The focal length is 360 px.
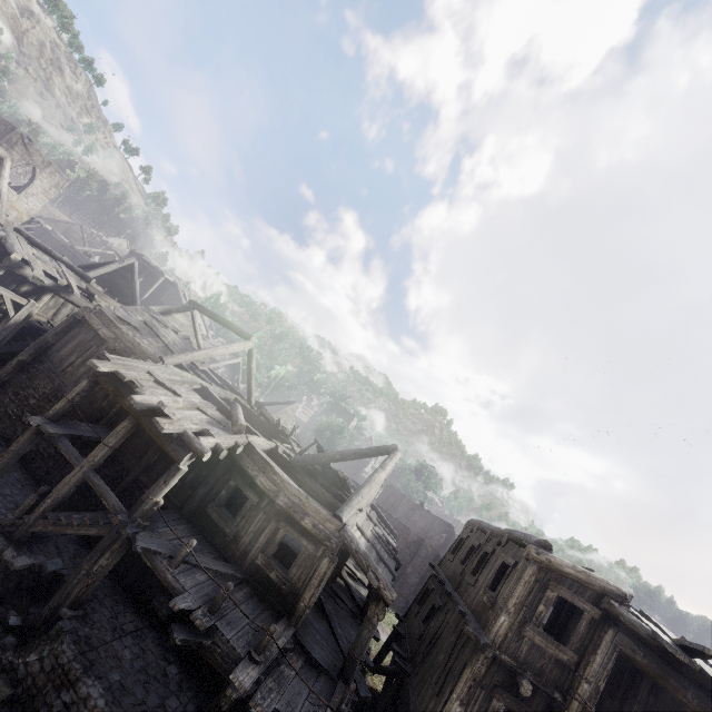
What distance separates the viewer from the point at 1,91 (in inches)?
2975

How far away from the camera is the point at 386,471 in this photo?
14219 mm

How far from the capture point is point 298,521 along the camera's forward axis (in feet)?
37.1

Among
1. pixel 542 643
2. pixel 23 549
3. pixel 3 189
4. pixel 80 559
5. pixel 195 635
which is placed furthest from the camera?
pixel 3 189

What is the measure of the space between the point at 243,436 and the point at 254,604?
4.99m

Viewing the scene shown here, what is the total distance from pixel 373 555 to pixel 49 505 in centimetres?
988

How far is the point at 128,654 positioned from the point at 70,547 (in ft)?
13.1

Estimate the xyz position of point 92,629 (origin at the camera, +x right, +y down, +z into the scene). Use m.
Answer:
(-6.83, 7.09, 9.24)

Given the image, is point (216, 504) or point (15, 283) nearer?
point (216, 504)

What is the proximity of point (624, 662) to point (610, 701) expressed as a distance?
1085mm

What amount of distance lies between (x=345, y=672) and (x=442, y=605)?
17.0ft

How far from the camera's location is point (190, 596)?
883cm

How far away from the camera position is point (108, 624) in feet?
31.8

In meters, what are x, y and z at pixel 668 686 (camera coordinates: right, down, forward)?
(7.30, 7.74, 8.33)

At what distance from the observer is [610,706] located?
991cm

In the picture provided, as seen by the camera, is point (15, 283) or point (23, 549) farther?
point (15, 283)

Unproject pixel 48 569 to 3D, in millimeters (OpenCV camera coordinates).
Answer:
(-8614, 5966, 9969)

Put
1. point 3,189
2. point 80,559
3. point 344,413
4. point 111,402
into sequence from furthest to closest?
point 344,413
point 3,189
point 111,402
point 80,559

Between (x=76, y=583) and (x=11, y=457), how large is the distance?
15.1 ft

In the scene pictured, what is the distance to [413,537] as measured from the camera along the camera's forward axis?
29.9m

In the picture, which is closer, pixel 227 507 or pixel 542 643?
pixel 542 643

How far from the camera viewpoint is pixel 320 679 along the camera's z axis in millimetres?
9578

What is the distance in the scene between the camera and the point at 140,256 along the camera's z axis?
44.8 meters
